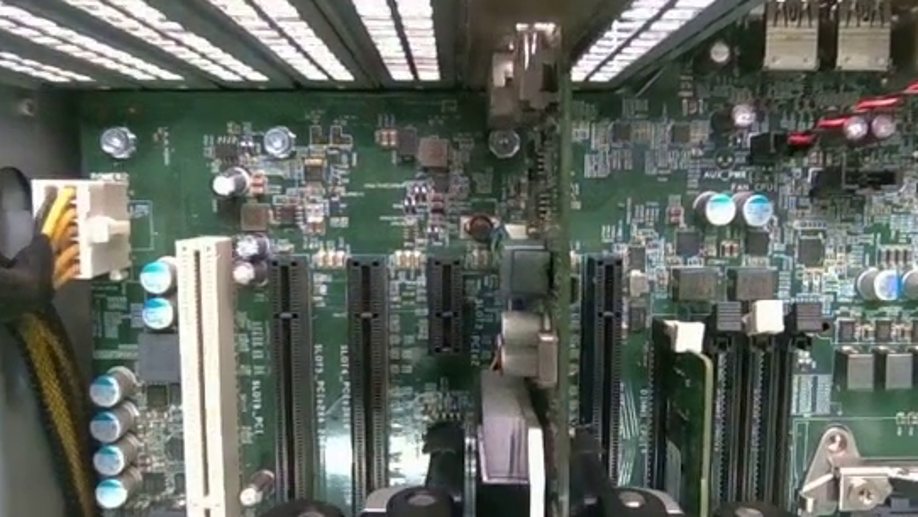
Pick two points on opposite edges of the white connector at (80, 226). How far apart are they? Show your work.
True span ~ 2.3 cm
Edges: (80, 180), (80, 278)
Span in the image = 278 - 180 = 98 px
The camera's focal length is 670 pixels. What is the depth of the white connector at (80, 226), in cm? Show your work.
Depth = focal length * true span / span in the image = 670 * 2.3 / 98 = 15.7 cm
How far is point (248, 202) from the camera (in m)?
0.174
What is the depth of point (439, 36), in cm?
11.8
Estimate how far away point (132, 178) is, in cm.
17.2
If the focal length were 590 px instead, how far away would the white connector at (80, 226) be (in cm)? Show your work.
Depth = focal length * true span / span in the image = 590 * 2.3 / 98 = 13.8 cm
